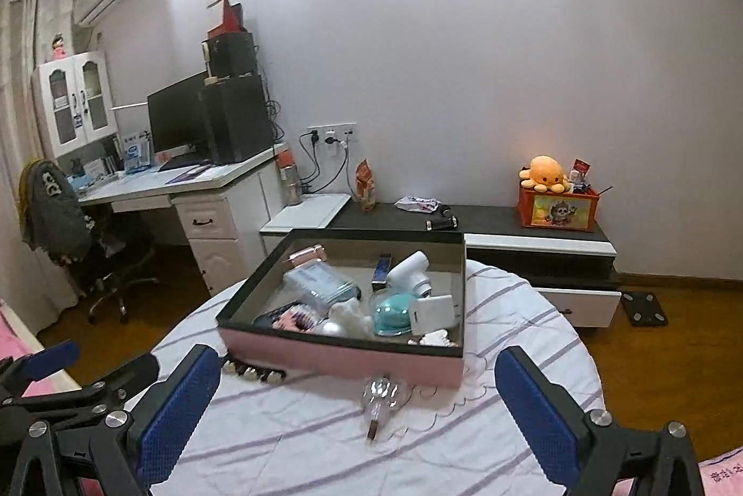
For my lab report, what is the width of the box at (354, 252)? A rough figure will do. 30 centimeters
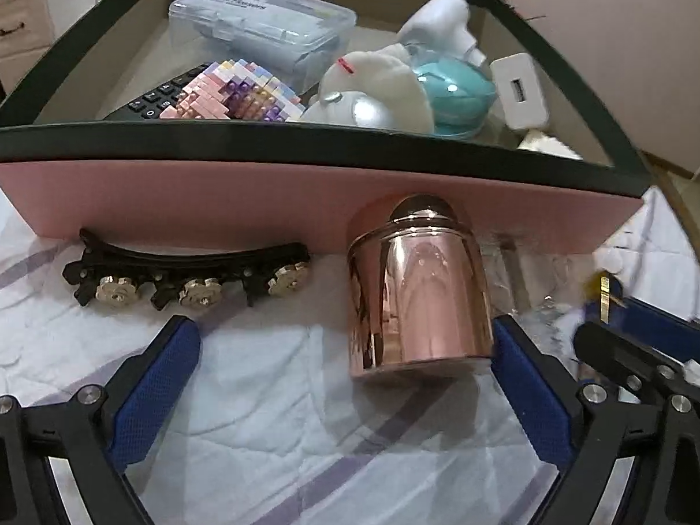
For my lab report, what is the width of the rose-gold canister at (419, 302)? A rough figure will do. 4 centimeters
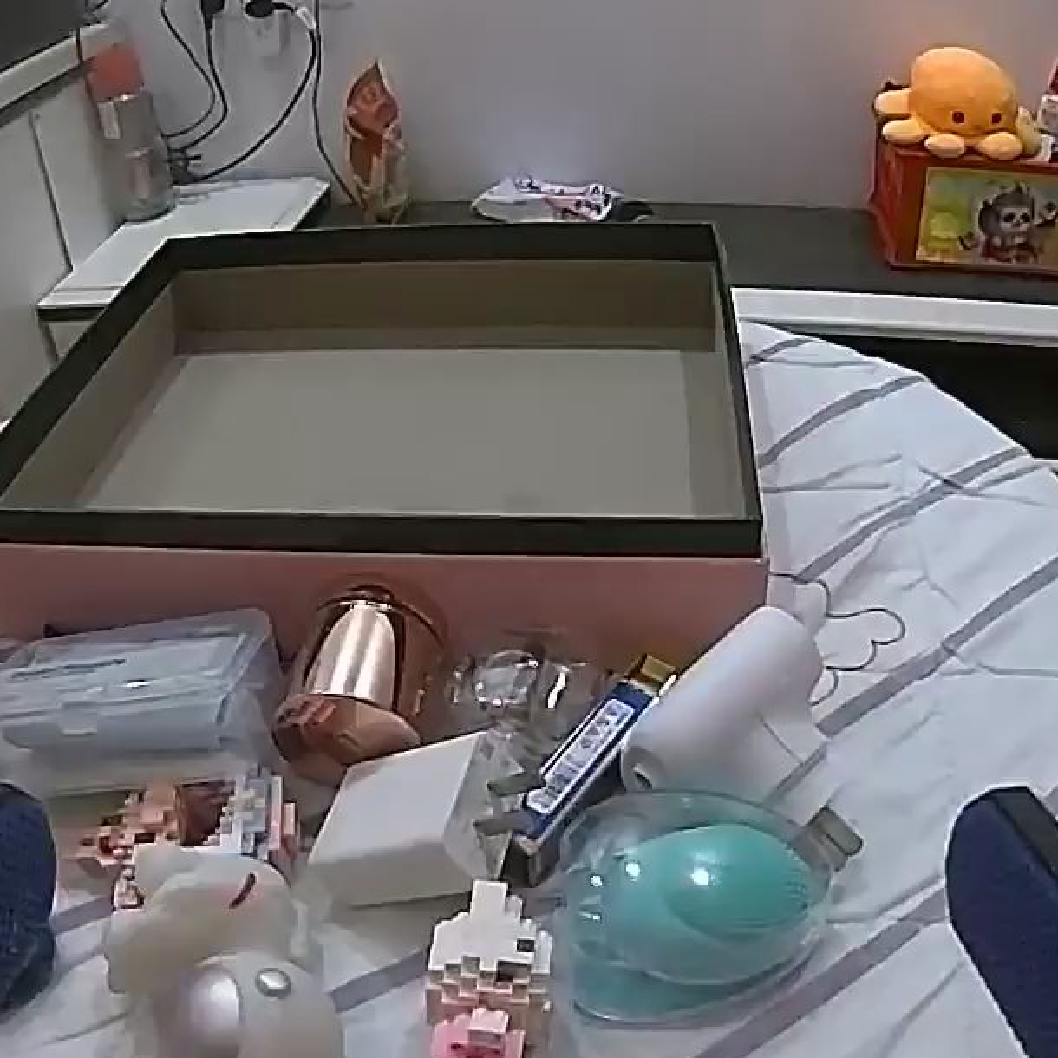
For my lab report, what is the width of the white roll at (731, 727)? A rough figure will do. 5 centimeters
